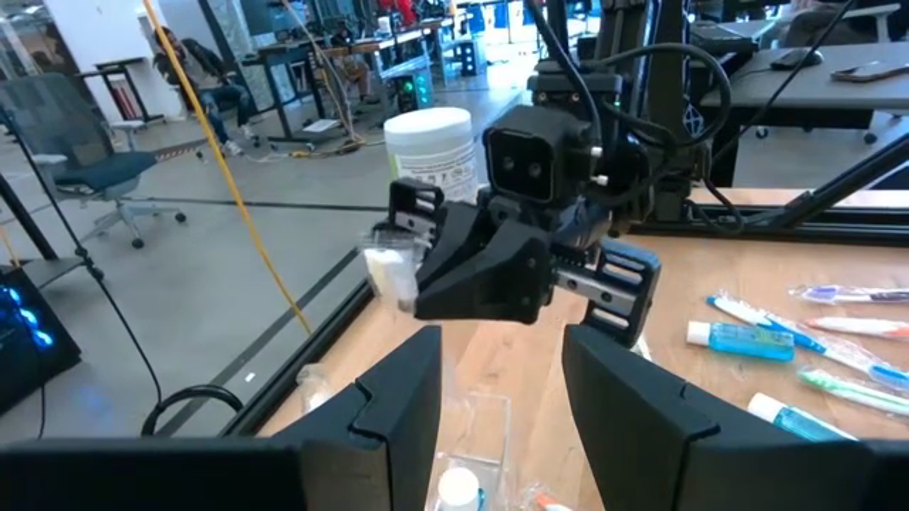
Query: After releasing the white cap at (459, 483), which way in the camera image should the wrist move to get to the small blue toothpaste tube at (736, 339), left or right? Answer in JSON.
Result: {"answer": "right"}
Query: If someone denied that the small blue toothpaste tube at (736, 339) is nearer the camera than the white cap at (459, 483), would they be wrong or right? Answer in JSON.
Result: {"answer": "right"}
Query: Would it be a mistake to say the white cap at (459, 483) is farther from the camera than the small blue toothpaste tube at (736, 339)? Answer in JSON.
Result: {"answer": "yes"}
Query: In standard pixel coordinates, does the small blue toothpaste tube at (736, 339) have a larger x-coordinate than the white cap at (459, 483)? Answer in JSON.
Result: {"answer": "yes"}
